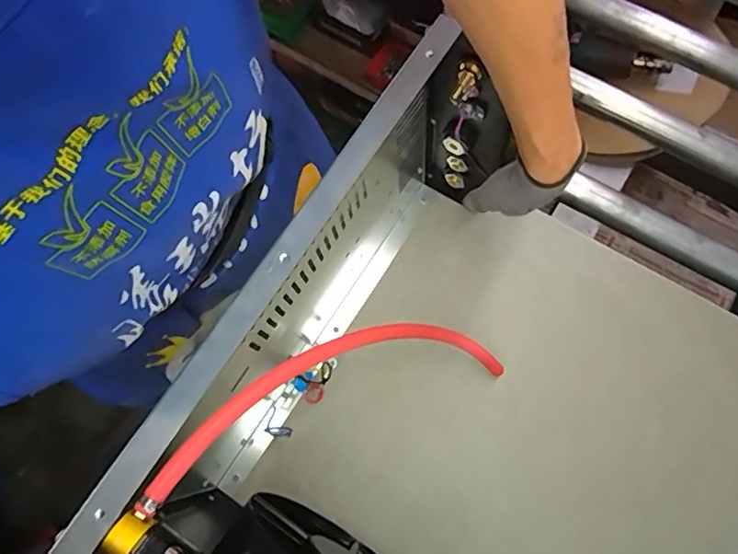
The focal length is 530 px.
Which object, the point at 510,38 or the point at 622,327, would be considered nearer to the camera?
the point at 510,38

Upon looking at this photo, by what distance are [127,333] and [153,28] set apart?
0.598 ft

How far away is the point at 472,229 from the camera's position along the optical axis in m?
0.710

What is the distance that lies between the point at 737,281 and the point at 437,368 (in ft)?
1.380

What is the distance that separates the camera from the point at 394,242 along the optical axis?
2.358ft

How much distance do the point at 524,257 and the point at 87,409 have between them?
114.1 cm

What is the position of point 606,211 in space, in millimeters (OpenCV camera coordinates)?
(330, -91, 722)

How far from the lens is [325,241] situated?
50.3cm

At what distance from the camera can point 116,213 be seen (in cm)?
26.6

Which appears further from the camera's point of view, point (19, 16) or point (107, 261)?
point (107, 261)

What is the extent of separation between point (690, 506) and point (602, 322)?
23.1 centimetres

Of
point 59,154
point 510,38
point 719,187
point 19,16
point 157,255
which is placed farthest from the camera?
point 719,187

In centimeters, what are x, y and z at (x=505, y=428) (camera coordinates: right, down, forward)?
(16.9, 18.6, 64.4)

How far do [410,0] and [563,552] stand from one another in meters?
1.086

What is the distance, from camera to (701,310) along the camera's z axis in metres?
0.648

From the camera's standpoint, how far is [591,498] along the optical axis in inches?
23.94

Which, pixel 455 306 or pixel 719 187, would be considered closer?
pixel 455 306

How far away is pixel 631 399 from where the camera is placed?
640 millimetres

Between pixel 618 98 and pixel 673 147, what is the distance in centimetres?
10.8

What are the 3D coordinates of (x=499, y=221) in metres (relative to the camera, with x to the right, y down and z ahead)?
(0.176, -0.075, 0.705)

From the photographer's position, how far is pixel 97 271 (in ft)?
0.916

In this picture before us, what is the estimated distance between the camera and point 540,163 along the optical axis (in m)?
0.443

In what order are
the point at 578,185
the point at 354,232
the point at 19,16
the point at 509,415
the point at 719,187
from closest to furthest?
the point at 19,16
the point at 354,232
the point at 509,415
the point at 578,185
the point at 719,187
